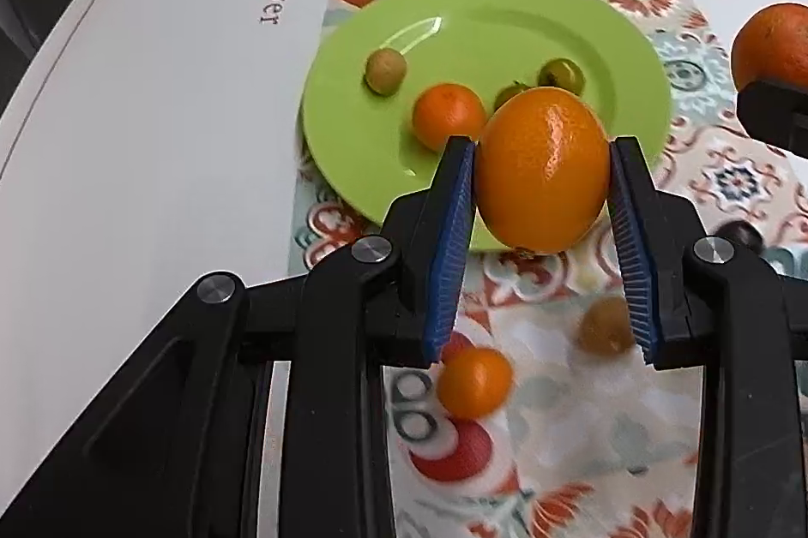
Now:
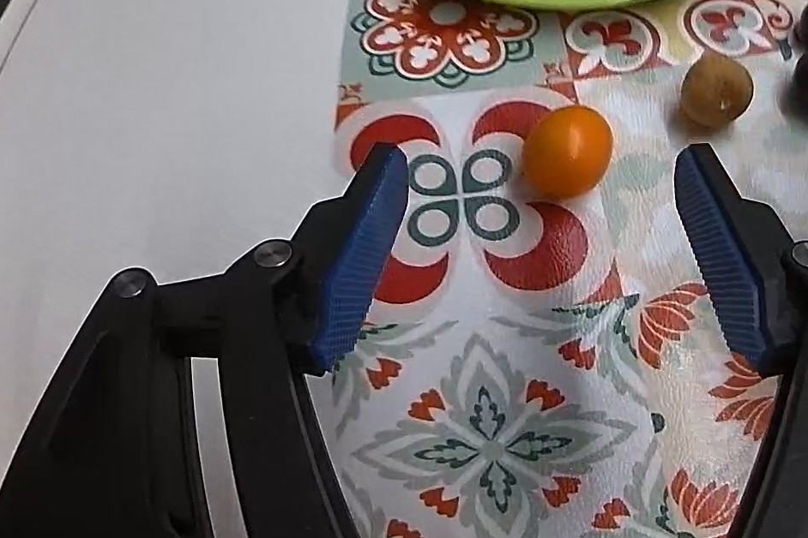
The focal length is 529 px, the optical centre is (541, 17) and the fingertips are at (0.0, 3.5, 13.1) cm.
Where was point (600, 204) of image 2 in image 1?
[505, 420]
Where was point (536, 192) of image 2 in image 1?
[449, 412]
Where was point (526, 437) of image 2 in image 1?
out of view
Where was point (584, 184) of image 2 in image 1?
[488, 410]
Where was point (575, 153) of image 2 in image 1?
[480, 388]
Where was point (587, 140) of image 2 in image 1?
[491, 378]
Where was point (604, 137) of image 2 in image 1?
[506, 374]
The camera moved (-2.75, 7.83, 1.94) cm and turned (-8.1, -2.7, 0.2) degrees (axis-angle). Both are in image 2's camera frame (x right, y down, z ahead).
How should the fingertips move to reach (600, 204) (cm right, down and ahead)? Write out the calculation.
In image 1: (505, 420)
Lens distortion: too large to triangulate
Depth: about 18.1 cm
Right of the camera: about 2.1 cm
Down from the camera: about 6.7 cm
From the fingertips = (right, down, depth) - fingertips = (2.1, 6.7, 18.1) - (0.0, 3.5, 13.1) = (2.1, 3.2, 5.0) cm
Between the fingers? no
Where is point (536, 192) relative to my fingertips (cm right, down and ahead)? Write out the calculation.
In image 1: (449, 412)
Lens distortion: too large to triangulate
Depth: about 18.4 cm
Right of the camera: about -0.2 cm
Down from the camera: about 6.3 cm
From the fingertips = (right, down, depth) - fingertips = (-0.2, 6.3, 18.4) - (0.0, 3.5, 13.1) = (-0.2, 2.8, 5.3) cm
Between the fingers? no
